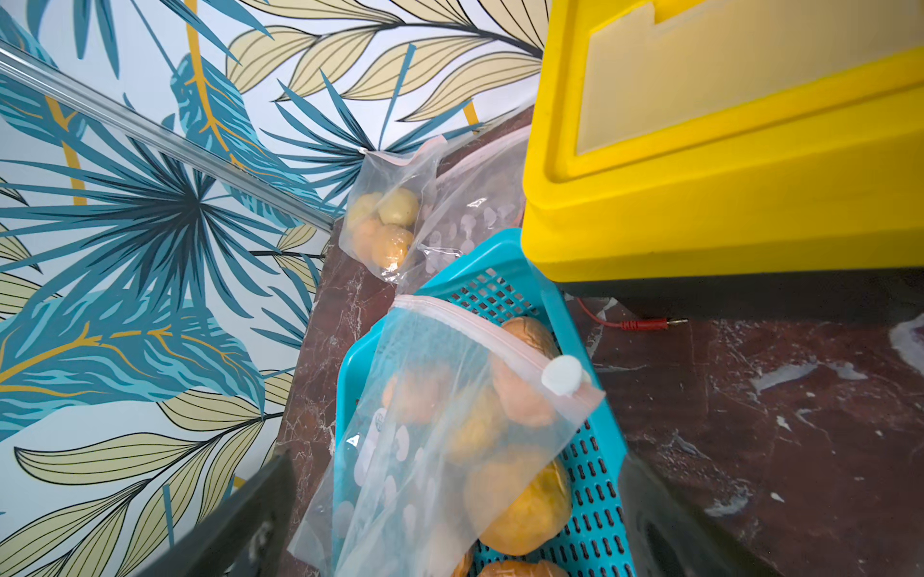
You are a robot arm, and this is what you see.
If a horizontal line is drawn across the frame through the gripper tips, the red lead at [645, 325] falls above it.
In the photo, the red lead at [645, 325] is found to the right of the gripper.
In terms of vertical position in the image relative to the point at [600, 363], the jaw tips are further down.
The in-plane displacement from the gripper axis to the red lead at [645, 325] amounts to 15 cm right and 6 cm down.
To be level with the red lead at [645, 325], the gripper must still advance 16 cm.
